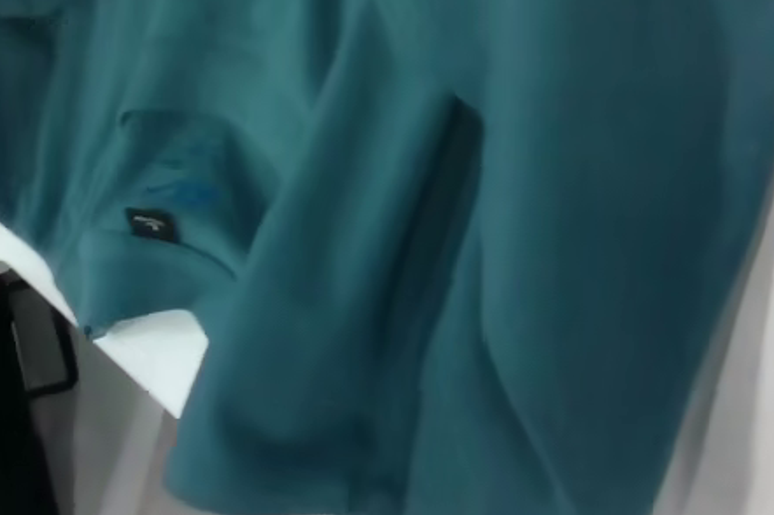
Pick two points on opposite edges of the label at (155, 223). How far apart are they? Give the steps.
Actual size ≈ 1.7 cm
Opposite edges: (128, 217), (176, 229)
Size in pixels = sqrt((176 - 128)^2 + (229 - 217)^2) = 49 px
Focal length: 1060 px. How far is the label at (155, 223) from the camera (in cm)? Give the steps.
Distance = focal length * actual size / size in pixels = 1060 * 1.7 / 49 = 36.8 cm
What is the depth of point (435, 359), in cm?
25.6
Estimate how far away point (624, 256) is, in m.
0.22
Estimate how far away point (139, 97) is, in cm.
37.7
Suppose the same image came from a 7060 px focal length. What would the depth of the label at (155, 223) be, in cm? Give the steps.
Distance = focal length * actual size / size in pixels = 7060 * 1.7 / 49 = 244.9 cm
